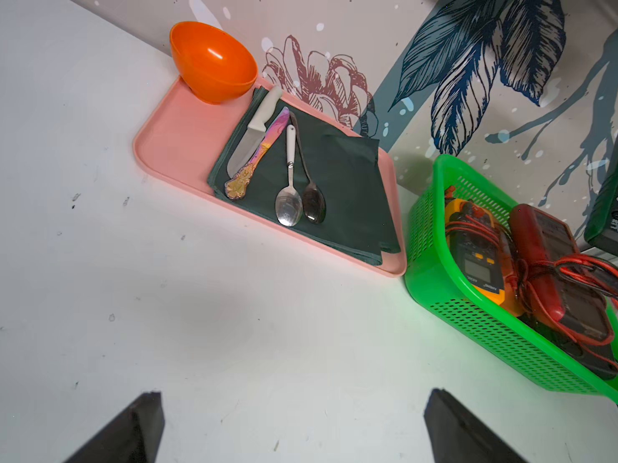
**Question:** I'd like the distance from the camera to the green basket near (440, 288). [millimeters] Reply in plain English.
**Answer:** Seen from the camera, the green basket lies at a depth of 352 millimeters.

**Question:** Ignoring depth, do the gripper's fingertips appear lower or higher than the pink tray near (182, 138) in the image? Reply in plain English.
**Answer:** The gripper's fingertips are lower in the image.

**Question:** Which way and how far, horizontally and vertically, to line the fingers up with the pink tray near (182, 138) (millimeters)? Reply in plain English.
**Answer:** Relative to where the gripper currently aims, the pink tray lies 139 millimeters left and 42 millimeters up.

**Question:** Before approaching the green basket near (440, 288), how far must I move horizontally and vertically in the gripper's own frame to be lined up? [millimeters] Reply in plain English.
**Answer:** In the tool frame, pointing the fingers straight at the green basket near (440, 288) calls for a shift of 182 millimeters right and 118 millimeters down.

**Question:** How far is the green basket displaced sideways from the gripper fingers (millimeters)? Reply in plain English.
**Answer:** The TCP must translate sideways to align with the green basket, by 182 millimeters right.

